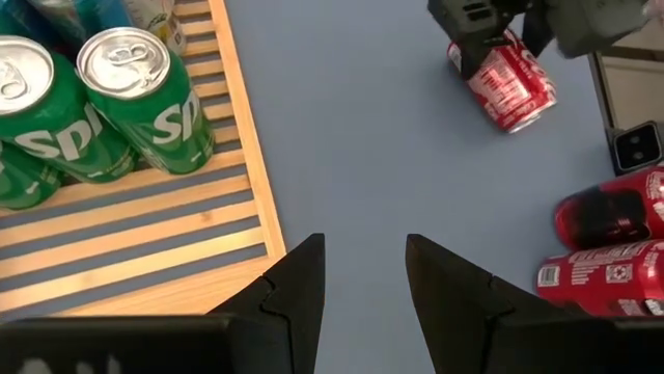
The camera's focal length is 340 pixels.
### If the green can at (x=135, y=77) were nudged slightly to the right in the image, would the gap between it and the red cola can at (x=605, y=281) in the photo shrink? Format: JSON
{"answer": "yes"}

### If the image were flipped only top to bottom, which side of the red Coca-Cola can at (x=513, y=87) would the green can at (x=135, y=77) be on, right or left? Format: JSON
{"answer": "left"}

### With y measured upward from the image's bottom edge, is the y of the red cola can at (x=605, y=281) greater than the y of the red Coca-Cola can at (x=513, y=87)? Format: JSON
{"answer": "no"}

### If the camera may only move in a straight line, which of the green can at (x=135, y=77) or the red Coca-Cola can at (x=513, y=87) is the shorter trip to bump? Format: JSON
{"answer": "the green can"}

